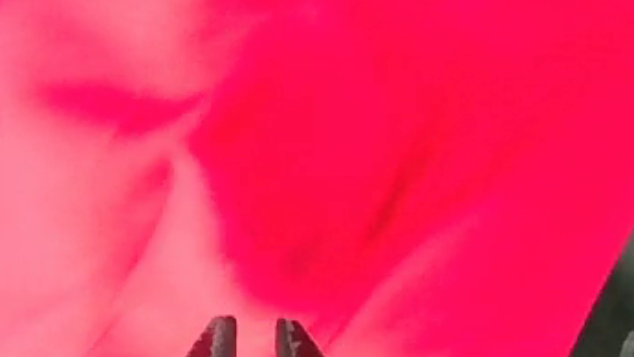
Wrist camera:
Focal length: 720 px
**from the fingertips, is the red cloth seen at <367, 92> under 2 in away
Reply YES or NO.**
NO

